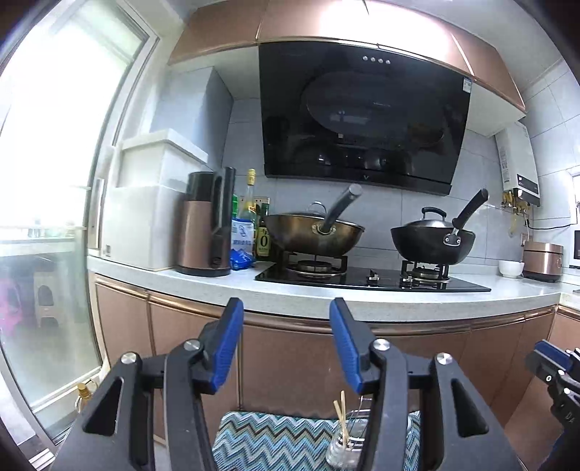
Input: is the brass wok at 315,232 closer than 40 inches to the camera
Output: Yes
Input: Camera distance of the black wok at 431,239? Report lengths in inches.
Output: 21.7 inches
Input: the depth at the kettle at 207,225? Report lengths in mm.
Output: 506 millimetres
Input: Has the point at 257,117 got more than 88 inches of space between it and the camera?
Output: No
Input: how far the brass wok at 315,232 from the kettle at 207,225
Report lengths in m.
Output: 0.277 metres
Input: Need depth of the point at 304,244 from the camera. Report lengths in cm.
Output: 64.8 centimetres
